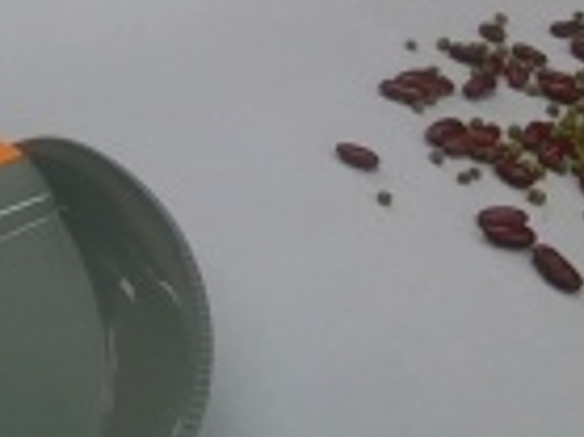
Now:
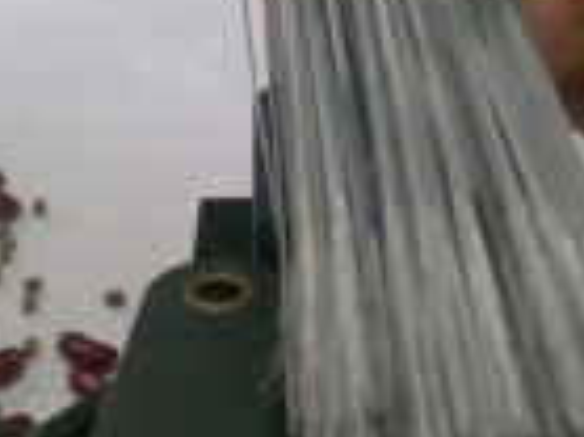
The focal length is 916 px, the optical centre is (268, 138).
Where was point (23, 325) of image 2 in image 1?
out of view
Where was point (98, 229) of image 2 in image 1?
out of view
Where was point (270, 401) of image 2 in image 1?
on the gripper
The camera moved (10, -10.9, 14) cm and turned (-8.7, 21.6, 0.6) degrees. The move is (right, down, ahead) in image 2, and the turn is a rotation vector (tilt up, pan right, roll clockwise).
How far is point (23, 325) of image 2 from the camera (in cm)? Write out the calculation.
In image 1: out of view, so can't triangulate
Depth ≈ 24.2 cm
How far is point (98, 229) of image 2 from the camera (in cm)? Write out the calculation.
In image 1: out of view, so can't triangulate
Depth ≈ 27.5 cm
